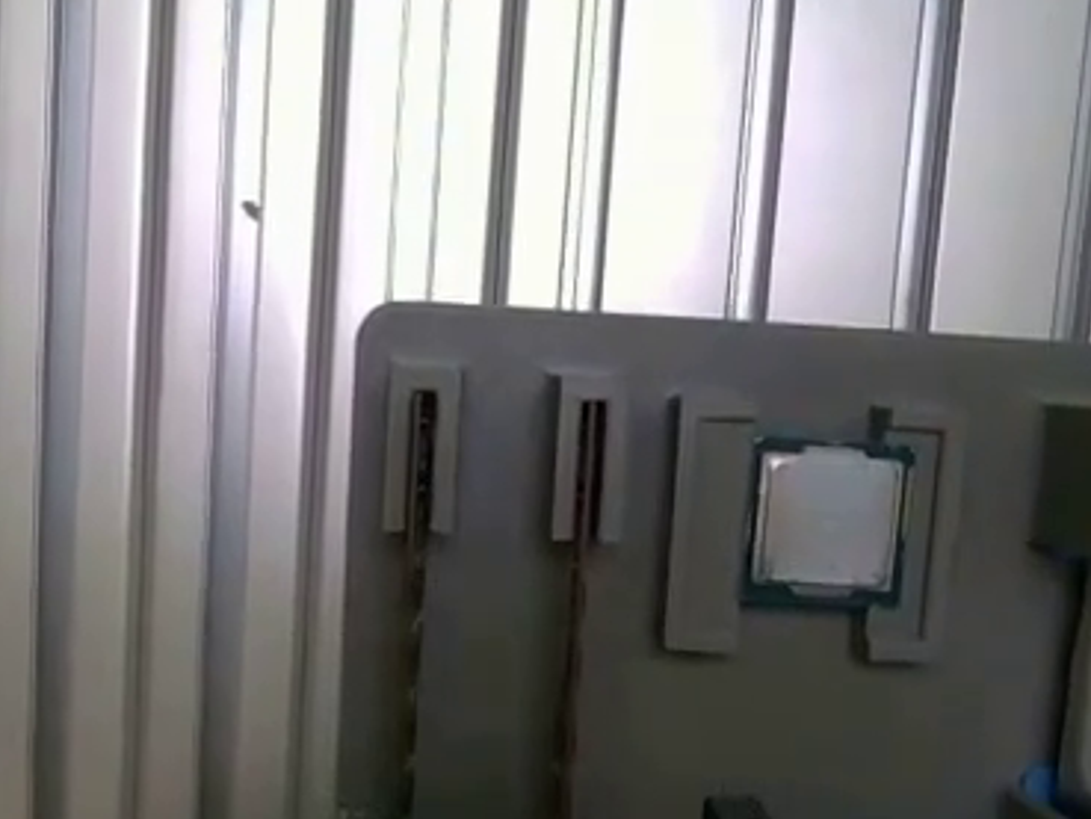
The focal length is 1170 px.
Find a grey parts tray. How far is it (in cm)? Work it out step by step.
Pixel: (882, 722)
Edge pixels: (344, 703), (1052, 747)
Size in pixels = √((1052 - 344)² + (747 - 703)²) = 709 px
True size ≈ 17.1 cm
Depth = focal length · true size / size in pixels = 1170 · 17.1 / 709 = 28.2 cm
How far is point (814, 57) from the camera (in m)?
0.268
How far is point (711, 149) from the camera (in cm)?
26.9
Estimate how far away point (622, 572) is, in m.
0.270
